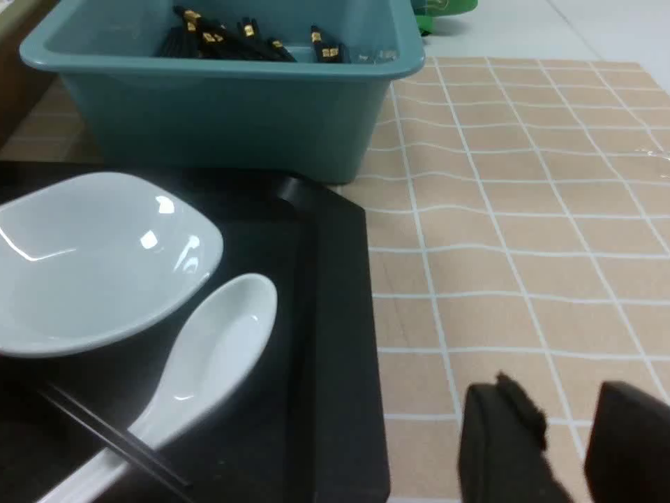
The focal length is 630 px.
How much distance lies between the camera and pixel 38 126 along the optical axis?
0.456 m

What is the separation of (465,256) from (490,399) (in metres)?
0.276

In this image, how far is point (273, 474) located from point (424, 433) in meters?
0.069

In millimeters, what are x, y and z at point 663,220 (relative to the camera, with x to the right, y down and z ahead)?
(209, -20, 411)

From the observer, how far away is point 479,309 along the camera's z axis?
1.114ft

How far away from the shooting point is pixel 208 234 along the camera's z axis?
1.056ft

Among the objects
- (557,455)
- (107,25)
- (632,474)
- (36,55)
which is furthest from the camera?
(107,25)

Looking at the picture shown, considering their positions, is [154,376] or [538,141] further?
[538,141]

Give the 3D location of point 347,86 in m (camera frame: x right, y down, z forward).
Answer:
(0.007, -0.092, 0.355)

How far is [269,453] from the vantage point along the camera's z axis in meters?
0.259

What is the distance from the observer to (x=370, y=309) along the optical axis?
0.944 ft

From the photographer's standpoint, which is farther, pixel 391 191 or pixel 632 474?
pixel 391 191

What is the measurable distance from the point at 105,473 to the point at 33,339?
7.2 centimetres

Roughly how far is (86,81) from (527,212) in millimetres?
277

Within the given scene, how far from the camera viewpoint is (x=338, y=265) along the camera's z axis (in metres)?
0.311

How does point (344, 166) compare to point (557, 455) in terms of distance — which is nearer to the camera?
point (557, 455)

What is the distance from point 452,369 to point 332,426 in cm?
9.1

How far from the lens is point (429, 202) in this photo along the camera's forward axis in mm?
416

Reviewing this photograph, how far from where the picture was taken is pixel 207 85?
35.2 centimetres

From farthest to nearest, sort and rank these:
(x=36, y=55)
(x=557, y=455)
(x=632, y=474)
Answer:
(x=36, y=55), (x=557, y=455), (x=632, y=474)

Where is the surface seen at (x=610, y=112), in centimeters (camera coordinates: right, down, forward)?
(22.4, -11.4, 52.8)

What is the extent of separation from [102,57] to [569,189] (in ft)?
1.002

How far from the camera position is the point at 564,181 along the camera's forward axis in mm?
442
